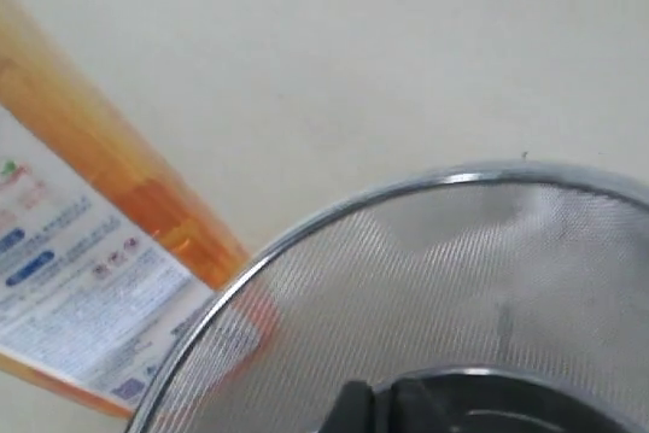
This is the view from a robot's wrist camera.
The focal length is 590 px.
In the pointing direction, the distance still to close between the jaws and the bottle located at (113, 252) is 8.5 cm.
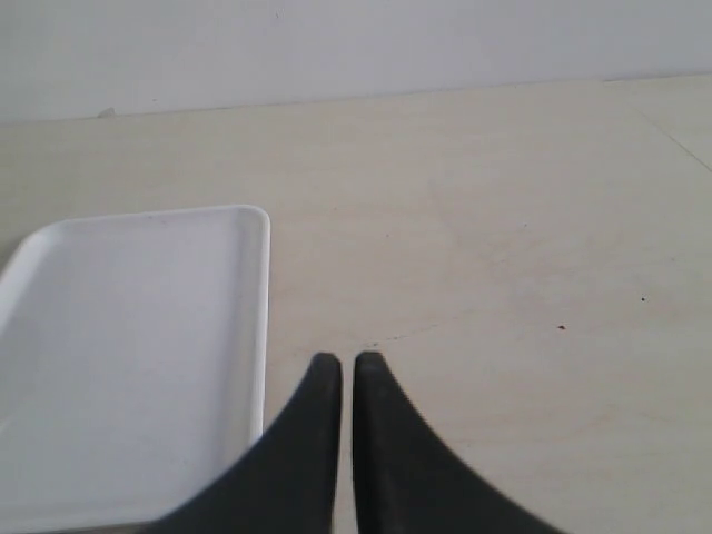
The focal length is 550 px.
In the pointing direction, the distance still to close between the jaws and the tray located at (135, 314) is 23.3 cm.
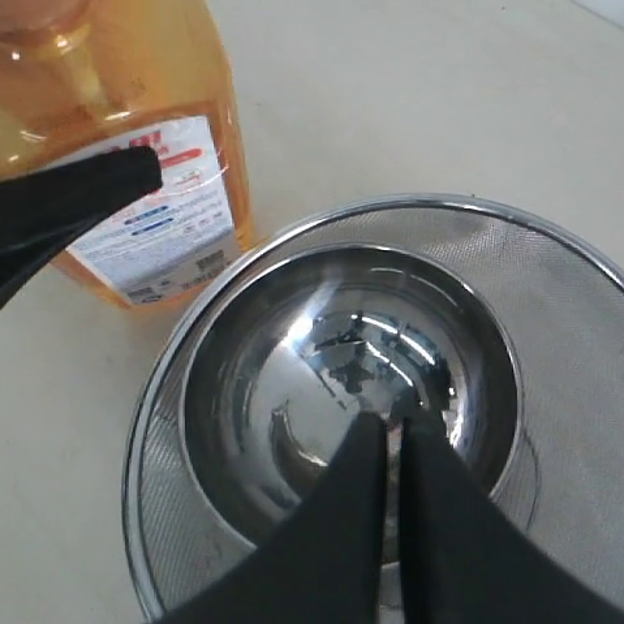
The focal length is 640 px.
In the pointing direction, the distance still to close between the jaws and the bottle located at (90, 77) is 8.3 cm.
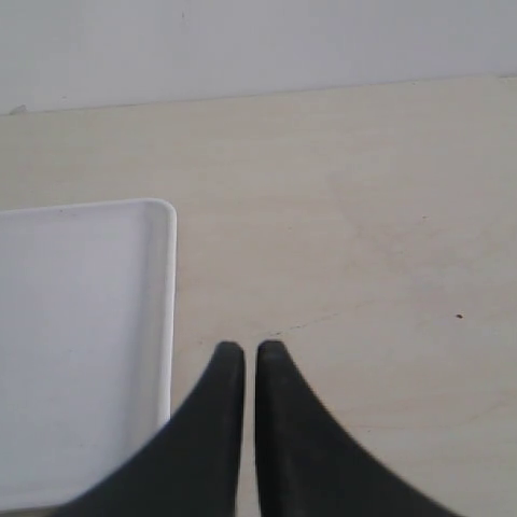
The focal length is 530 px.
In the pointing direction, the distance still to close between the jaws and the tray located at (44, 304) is 23.3 cm.
